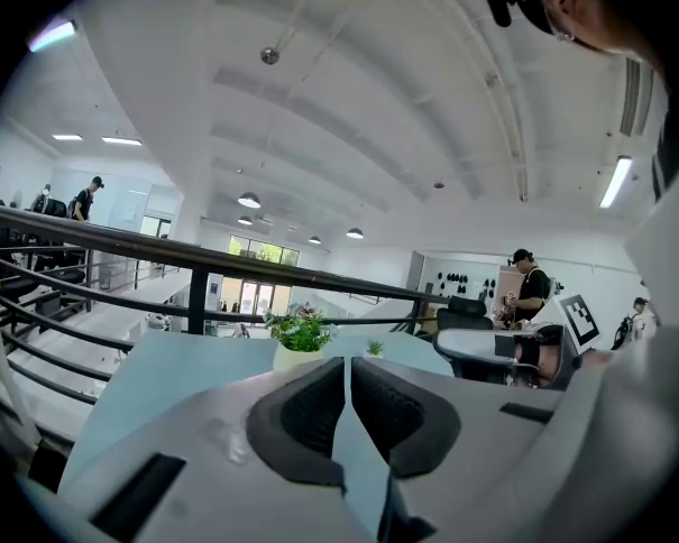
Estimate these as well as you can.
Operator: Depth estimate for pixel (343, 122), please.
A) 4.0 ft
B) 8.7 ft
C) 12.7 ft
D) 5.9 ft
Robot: B
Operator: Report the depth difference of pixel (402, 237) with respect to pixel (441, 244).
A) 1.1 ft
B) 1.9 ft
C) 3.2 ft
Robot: C
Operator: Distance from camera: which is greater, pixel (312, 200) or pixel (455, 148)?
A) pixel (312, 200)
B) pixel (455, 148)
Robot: A
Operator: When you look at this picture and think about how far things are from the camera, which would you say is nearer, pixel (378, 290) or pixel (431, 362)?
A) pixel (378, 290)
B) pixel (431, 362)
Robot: B
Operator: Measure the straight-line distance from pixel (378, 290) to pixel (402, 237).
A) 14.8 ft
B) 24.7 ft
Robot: A
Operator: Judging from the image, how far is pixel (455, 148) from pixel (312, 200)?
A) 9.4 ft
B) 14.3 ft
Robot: B
